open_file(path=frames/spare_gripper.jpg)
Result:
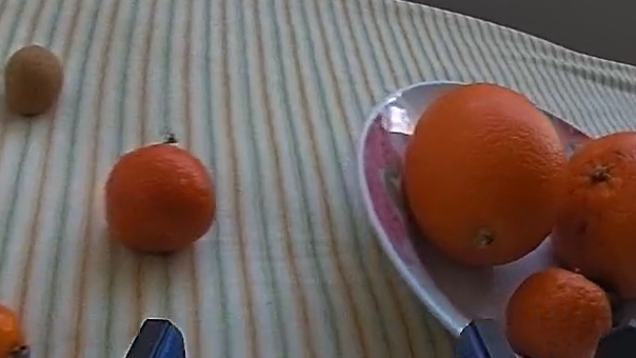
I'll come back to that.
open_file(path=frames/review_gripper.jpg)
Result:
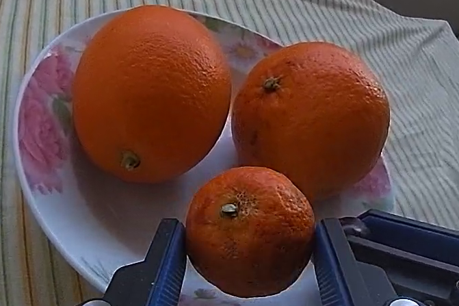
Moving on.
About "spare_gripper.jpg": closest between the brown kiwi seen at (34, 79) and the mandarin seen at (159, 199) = mandarin
